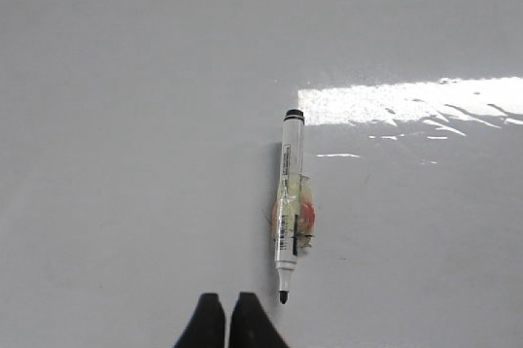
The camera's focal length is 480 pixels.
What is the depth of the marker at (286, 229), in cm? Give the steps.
True size ≈ 14.1 cm
Edges: (282, 303), (294, 109)
Apparent size = √((294 - 282)² + (303 - 109)²) = 194 px
Distance = focal length × true size / apparent size = 480 × 14.1 / 194 = 34.9 cm
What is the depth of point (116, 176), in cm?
36.4
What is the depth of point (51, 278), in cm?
33.5
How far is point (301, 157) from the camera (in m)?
0.348
